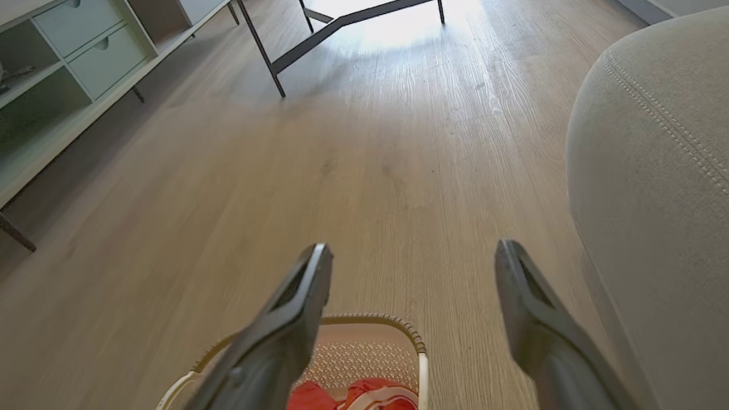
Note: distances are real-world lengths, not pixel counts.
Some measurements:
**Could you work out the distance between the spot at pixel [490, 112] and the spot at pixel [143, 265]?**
About 910 mm, straight-line.

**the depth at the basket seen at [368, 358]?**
Depth: 490 mm.

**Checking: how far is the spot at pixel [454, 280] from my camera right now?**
Maybe 681 mm.

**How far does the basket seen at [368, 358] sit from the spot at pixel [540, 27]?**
I'd say 1250 mm.

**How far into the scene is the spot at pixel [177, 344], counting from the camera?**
Close to 794 mm.

